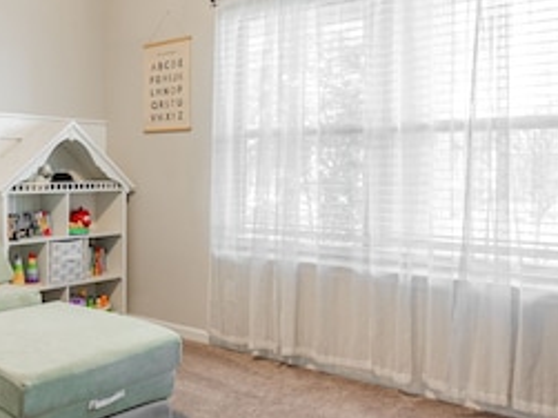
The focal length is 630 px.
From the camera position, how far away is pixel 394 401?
3.38 metres

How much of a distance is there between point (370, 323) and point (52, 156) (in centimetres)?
233

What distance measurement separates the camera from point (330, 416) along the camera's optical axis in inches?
122

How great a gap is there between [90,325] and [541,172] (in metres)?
2.09

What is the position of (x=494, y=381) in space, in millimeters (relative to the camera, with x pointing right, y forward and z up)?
(929, 3225, -780)

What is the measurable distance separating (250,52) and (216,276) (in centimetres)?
140

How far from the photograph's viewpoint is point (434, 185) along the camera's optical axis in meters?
3.35

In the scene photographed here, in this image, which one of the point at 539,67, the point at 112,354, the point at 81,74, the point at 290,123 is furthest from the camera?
the point at 81,74

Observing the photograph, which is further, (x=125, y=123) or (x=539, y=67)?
(x=125, y=123)

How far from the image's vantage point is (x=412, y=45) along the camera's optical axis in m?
3.34

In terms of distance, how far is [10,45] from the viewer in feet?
12.8

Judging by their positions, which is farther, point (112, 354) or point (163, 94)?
point (163, 94)

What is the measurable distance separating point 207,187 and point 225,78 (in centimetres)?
71

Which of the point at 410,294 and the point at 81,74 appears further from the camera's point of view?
the point at 81,74

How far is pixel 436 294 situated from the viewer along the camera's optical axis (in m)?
3.38

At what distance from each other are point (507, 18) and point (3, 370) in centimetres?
263

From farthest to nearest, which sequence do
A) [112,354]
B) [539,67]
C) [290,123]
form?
[290,123]
[539,67]
[112,354]

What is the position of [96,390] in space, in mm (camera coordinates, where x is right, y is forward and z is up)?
(-705, 2352, -696)

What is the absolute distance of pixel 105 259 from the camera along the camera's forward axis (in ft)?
14.5

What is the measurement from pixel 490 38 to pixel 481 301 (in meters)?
1.20

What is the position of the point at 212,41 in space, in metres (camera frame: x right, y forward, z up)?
(-0.45, 4.03, 1.08)

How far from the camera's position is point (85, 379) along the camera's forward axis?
229cm

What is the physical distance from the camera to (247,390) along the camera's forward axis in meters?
3.35
